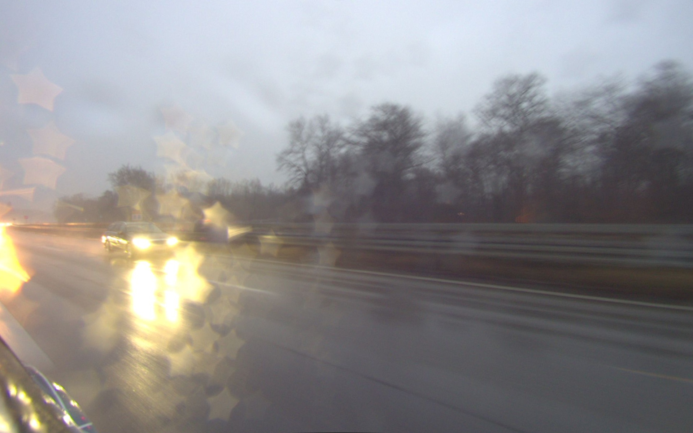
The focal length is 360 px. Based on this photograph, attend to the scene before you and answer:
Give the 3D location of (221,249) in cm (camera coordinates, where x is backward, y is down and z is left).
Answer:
(-1689, 156, 563)

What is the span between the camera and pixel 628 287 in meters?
6.93

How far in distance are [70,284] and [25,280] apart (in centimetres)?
169

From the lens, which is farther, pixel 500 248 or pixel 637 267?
pixel 500 248

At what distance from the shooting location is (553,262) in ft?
28.5

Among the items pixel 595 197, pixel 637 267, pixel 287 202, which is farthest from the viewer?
pixel 287 202

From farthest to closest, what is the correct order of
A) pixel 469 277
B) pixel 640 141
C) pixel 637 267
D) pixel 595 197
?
pixel 595 197 → pixel 640 141 → pixel 469 277 → pixel 637 267

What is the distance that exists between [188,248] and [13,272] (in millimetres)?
8398

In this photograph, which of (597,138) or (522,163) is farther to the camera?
(522,163)

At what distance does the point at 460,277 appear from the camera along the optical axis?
906 centimetres

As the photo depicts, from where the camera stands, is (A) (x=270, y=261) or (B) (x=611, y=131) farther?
(B) (x=611, y=131)

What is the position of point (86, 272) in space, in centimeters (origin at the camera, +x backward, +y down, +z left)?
(-1094, 170, 774)

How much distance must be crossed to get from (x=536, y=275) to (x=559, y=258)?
2.31 ft

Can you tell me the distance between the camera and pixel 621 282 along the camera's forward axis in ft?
23.1

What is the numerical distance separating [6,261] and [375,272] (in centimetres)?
1599

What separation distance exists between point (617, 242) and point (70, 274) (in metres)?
14.1

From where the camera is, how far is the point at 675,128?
24.0m

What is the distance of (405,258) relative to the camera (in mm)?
10551

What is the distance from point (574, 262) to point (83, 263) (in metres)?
15.9

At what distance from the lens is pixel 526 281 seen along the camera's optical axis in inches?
322

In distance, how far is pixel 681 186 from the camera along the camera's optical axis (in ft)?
87.9

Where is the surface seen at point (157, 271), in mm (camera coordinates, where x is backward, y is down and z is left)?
(-11154, 1696, 5676)

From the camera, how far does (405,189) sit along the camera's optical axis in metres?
42.6
